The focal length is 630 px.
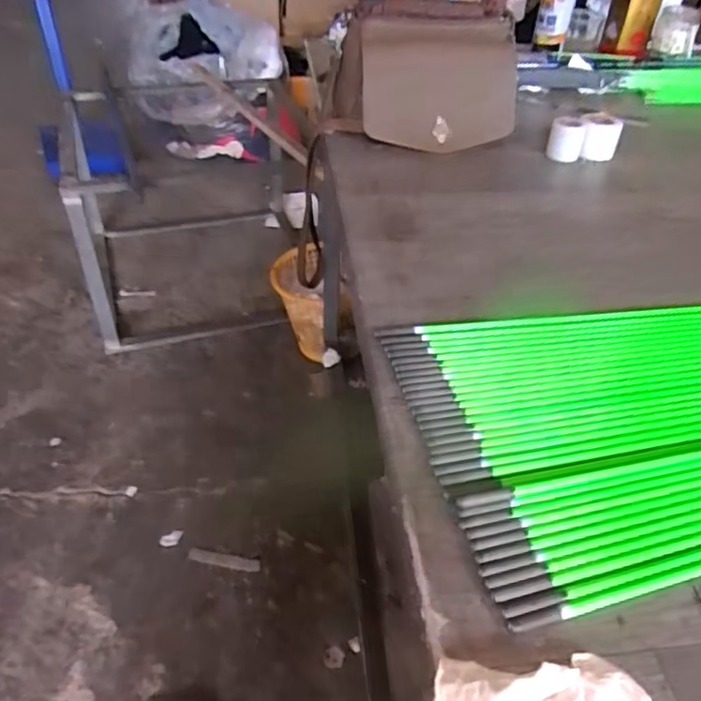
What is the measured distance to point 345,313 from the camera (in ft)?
5.283

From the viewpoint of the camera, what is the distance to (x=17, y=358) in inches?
65.14

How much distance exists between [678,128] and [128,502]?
4.222ft

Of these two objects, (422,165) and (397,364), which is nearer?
(397,364)

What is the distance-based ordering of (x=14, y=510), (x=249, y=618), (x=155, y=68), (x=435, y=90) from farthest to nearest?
(x=155, y=68) > (x=14, y=510) > (x=249, y=618) > (x=435, y=90)

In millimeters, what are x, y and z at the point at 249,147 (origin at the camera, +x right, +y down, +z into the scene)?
(-386, -778, 2461)

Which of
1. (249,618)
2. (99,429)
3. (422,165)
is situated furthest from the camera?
(99,429)

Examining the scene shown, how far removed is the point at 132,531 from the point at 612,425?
1.082 metres

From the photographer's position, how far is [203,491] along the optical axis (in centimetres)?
140.4

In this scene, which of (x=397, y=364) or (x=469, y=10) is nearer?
(x=397, y=364)

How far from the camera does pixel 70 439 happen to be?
1477 millimetres

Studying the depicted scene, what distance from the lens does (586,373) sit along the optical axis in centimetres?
54.9

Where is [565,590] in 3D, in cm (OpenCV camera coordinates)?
(13.7, 15.3, 39.2)

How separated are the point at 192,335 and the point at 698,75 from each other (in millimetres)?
1348

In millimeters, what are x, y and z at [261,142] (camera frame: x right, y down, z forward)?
(-340, -790, 2443)

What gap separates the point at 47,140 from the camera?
242.4cm

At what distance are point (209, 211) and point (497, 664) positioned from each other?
7.076ft

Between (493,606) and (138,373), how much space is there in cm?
145.7

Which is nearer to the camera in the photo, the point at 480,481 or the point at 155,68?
the point at 480,481

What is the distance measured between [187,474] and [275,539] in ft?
0.921

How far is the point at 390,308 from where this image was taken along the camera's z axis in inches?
24.64

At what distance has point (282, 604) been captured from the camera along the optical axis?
1.202m

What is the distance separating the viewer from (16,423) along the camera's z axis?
4.964 ft
